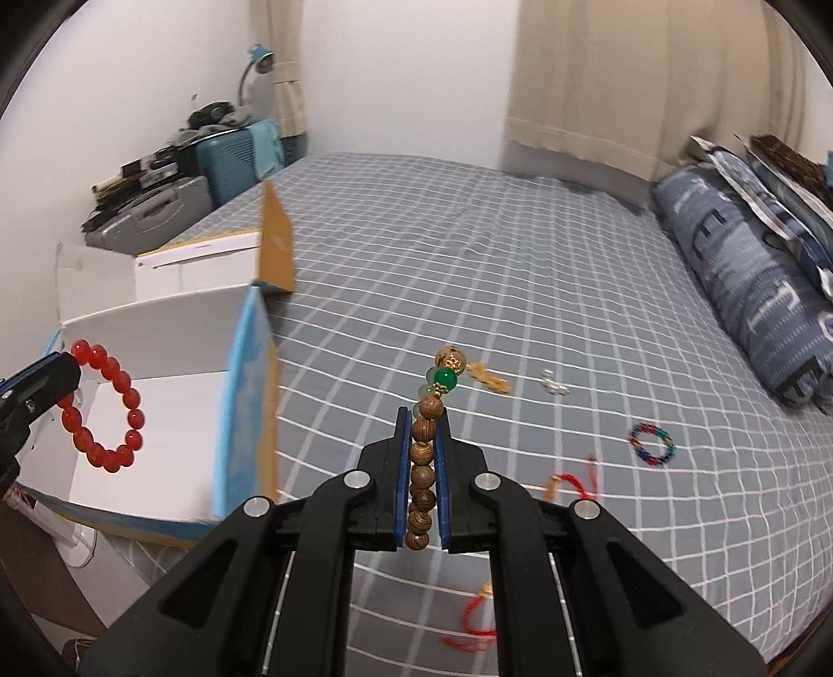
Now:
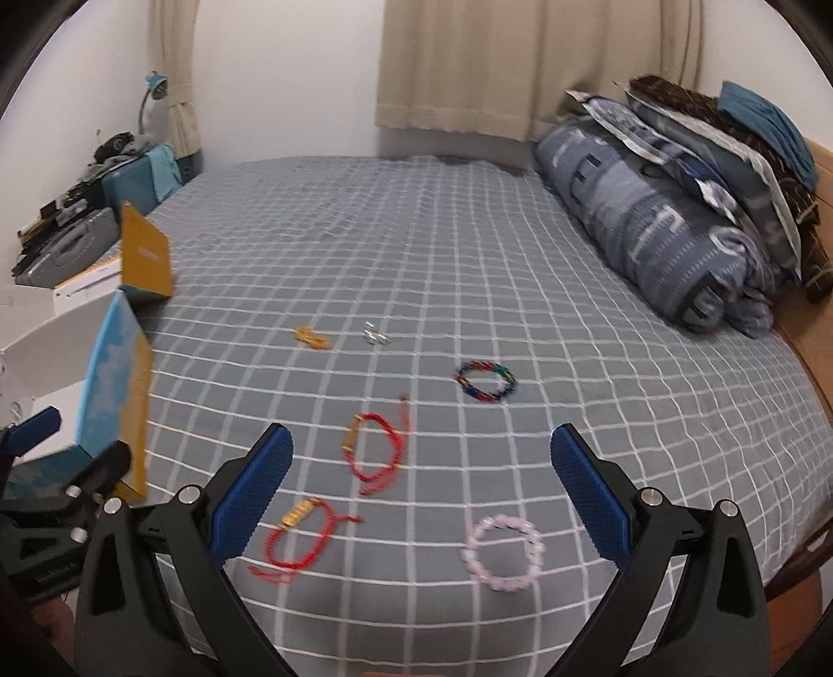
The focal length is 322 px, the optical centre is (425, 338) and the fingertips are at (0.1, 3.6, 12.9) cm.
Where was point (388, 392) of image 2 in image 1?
[576, 450]
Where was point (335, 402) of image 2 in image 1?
[529, 458]
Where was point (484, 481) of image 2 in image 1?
[652, 541]
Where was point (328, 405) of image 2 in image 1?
[521, 461]
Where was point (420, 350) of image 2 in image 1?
[597, 407]
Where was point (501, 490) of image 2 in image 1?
[664, 548]
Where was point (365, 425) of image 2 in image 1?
[560, 486]
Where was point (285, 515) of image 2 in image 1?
[486, 582]
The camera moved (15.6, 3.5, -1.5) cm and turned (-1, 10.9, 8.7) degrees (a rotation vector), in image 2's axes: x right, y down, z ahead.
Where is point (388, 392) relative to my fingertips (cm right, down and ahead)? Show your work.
In image 1: (576, 450)
Lens distortion: too large to triangulate
Estimated depth ≈ 34.1 cm
Right of the camera = (x - centre x) · depth / focal length = (388 - 425) · 34.1 / 322 = -3.9 cm
Down from the camera = (y - centre y) · depth / focal length = (392 - 338) · 34.1 / 322 = 5.7 cm
From the fingertips = (right, down, depth) - fingertips = (-3.9, 5.7, 34.1) - (0.1, 3.6, 12.9) = (-4.0, 2.1, 21.2) cm
Would closing now pinch that exact spot? no
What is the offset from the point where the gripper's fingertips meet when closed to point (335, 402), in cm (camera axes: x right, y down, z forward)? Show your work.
In image 1: (529, 458)
Lens distortion: too large to triangulate
Estimated depth ≈ 32.4 cm
Right of the camera ≈ -9.4 cm
Down from the camera ≈ 6.7 cm
From the fingertips = (right, down, depth) - fingertips = (-9.4, 6.7, 32.4) - (0.1, 3.6, 12.9) = (-9.5, 3.1, 19.5) cm
Would closing now pinch that exact spot? no
